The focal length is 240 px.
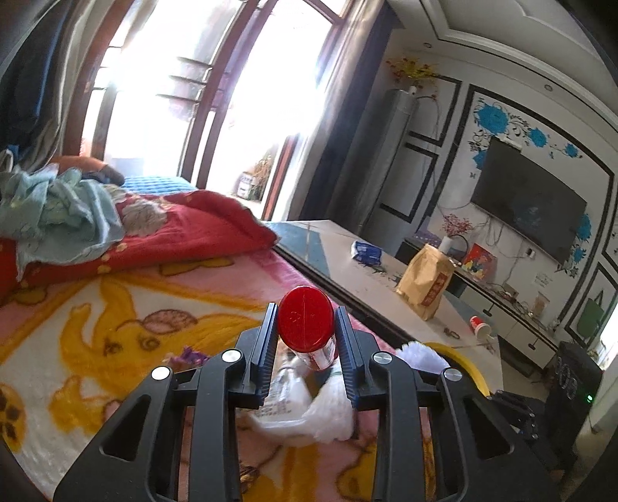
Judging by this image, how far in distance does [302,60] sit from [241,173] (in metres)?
1.644

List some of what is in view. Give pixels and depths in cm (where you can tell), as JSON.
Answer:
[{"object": "brown paper bag", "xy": [425, 282], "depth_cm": 82.6}, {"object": "low table", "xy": [363, 278], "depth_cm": 99.2}, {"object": "clear wrapper", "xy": [294, 409]}, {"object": "red cylindrical snack tube", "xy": [306, 319], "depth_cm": 10.9}]

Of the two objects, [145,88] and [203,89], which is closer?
[145,88]

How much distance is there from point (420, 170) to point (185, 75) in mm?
2303

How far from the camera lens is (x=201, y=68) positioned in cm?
105.0

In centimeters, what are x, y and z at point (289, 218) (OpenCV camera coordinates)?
(-15.4, -30.1, 198.5)

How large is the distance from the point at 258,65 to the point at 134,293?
2397 millimetres

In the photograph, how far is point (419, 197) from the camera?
227.5 cm

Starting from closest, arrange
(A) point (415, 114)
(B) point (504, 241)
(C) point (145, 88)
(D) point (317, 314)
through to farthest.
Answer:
(D) point (317, 314), (C) point (145, 88), (B) point (504, 241), (A) point (415, 114)

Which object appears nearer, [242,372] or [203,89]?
[242,372]

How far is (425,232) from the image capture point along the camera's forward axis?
7.303ft

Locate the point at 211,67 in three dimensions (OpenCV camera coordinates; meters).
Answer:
(-0.613, -1.188, 1.070)

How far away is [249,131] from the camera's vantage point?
2.278 m

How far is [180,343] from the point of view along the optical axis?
266 mm

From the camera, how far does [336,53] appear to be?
1.495 metres

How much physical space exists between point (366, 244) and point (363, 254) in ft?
0.366

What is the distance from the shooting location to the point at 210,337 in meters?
0.297

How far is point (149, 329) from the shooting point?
0.258 meters
